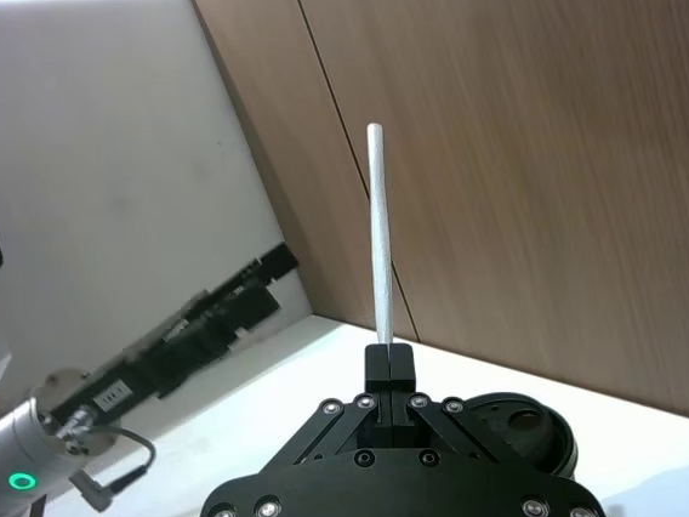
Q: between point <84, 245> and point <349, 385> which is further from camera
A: point <84, 245>
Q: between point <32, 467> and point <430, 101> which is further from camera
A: point <430, 101>
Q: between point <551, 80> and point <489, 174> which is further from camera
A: point <489, 174>
